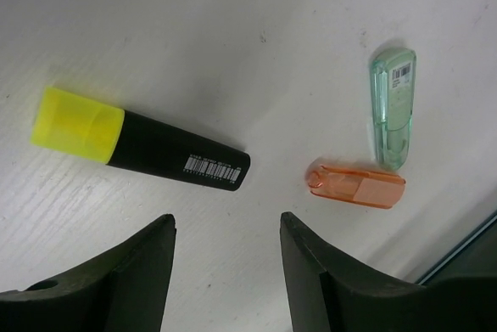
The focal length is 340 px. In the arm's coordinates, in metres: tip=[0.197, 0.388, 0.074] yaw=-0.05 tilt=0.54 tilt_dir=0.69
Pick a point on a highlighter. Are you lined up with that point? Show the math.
Highlighter: pixel (170, 153)
Spot straight below the gripper: (199, 180)
Error right in the image ≈ -0.014 m
Error up in the image ≈ 0.019 m
Image right, in the arm's axes = (cos(yaw), sin(yaw)) = (cos(-0.05), sin(-0.05)) = (0.999, -0.050)
Image up, in the arm's axes = (-sin(yaw), cos(yaw)) = (0.050, 0.999)
Move = error right × image right + error up × image up = -0.014 × (0.999, -0.050) + 0.019 × (0.050, 0.999) = (-0.013, 0.020) m
New position = tip + move = (0.197, 0.388) + (-0.013, 0.020) = (0.184, 0.408) m
Distance to move = √((-0.013)² + 0.020²) = 0.024 m
Lined up (within 0.02 m)? 0.024 ≥ 0.02, so no
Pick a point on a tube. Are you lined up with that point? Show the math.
Tube: pixel (392, 108)
Spot straight below the gripper: (199, 180)
Error right in the image ≈ 0.125 m
Error up in the image ≈ 0.023 m
Image right, in the arm's axes = (cos(yaw), sin(yaw)) = (cos(-0.05), sin(-0.05)) = (0.999, -0.050)
Image up, in the arm's axes = (-sin(yaw), cos(yaw)) = (0.050, 0.999)
Move = error right × image right + error up × image up = 0.125 × (0.999, -0.050) + 0.023 × (0.050, 0.999) = (0.126, 0.017) m
New position = tip + move = (0.197, 0.388) + (0.126, 0.017) = (0.323, 0.405) m
Distance to move = √(0.126² + 0.017²) = 0.127 m
Lined up (within 0.02 m)? 0.127 ≥ 0.02, so no
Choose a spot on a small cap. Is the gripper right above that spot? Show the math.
Small cap: pixel (358, 186)
Spot straight below the gripper: (199, 180)
Error right in the image ≈ 0.110 m
Error up in the image ≈ -0.031 m
Image right, in the arm's axes = (cos(yaw), sin(yaw)) = (cos(-0.05), sin(-0.05)) = (0.999, -0.050)
Image up, in the arm's axes = (-sin(yaw), cos(yaw)) = (0.050, 0.999)
Move = error right × image right + error up × image up = 0.110 × (0.999, -0.050) + (-0.031) × (0.050, 0.999) = (0.108, -0.036) m
New position = tip + move = (0.197, 0.388) + (0.108, -0.036) = (0.305, 0.352) m
Distance to move = √(0.108² + (-0.036)²) = 0.114 m
Lined up (within 0.02 m)? 0.114 ≥ 0.02, so no
